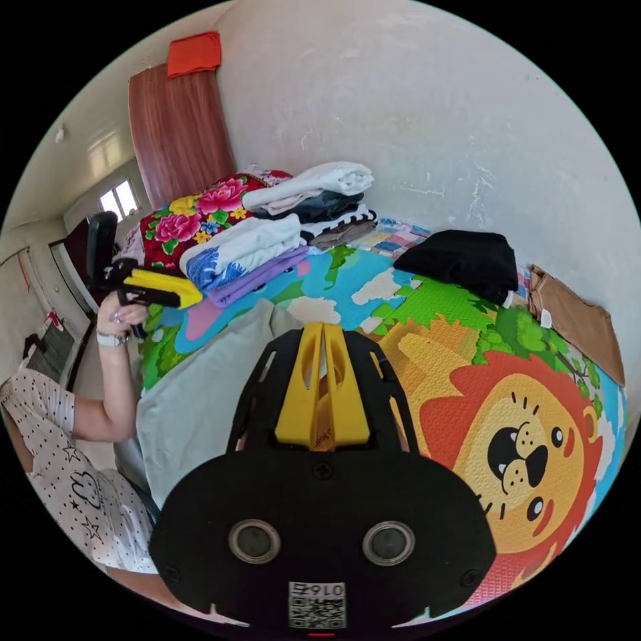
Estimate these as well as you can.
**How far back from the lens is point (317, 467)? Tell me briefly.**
The depth is 47 mm.

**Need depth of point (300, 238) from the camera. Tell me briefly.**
Its depth is about 626 mm.

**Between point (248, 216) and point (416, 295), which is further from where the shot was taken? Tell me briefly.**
Point (248, 216) is deeper.

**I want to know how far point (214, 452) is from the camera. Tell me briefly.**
I'd say 216 mm.

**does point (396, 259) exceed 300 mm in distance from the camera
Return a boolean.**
True

